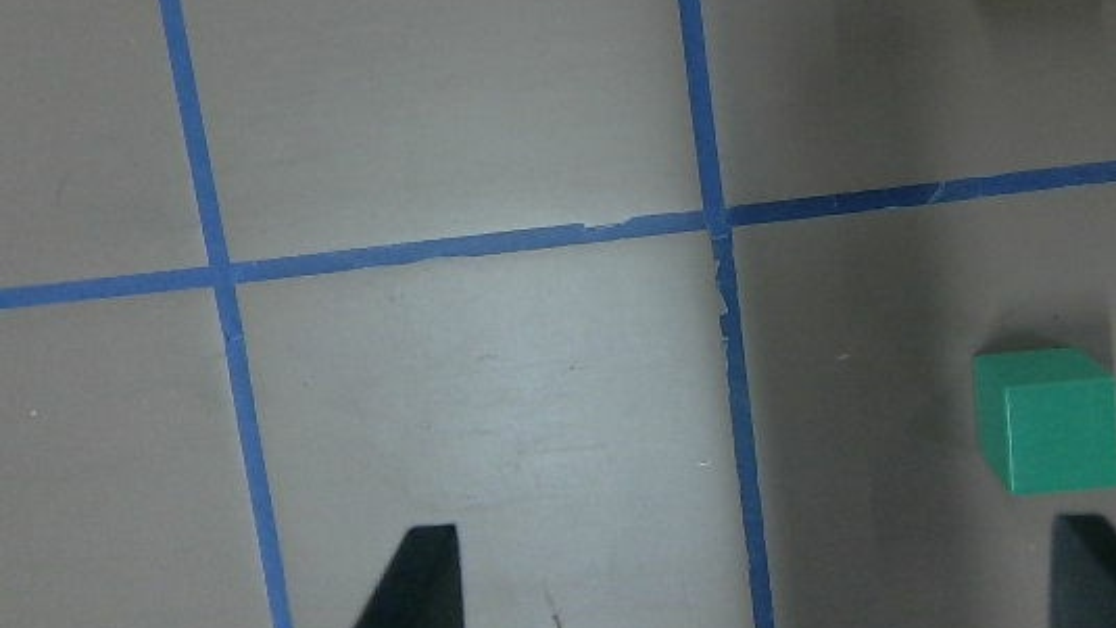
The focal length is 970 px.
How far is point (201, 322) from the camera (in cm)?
46.8
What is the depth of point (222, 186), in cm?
45.9
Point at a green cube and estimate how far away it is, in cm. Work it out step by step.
Position in the image: (1046, 403)
Edges: (1043, 351), (1054, 491)
Size in the image = √((1054 - 1043)² + (491 - 351)²) = 140 px
Actual size ≈ 6.1 cm
Depth = focal length · actual size / size in the image = 970 · 6.1 / 140 = 42.3 cm
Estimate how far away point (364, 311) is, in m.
0.465
